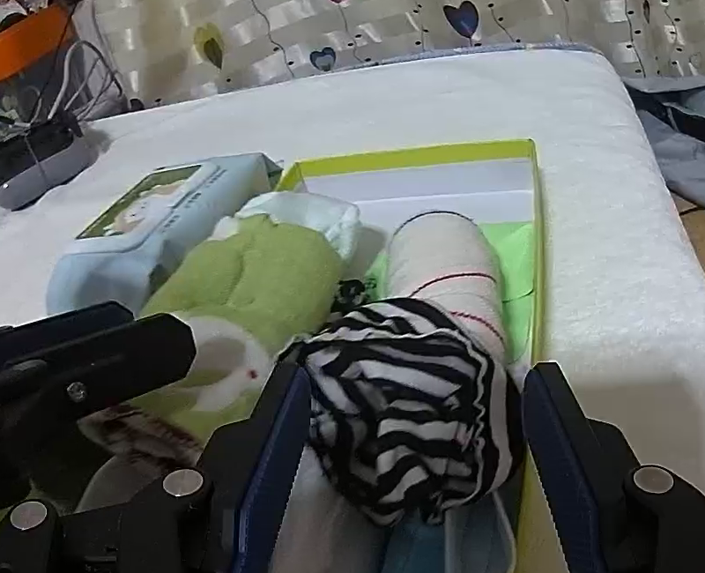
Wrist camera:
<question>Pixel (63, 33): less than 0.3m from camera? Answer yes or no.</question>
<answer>No</answer>
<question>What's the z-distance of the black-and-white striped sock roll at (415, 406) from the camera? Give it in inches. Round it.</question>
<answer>6in</answer>
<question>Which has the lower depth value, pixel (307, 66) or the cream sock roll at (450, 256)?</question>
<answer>The cream sock roll at (450, 256)</answer>
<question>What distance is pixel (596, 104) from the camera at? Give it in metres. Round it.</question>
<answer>0.36m</answer>
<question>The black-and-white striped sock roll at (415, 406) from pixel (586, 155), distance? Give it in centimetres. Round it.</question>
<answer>24cm</answer>
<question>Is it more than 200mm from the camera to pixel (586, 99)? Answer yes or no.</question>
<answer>Yes</answer>
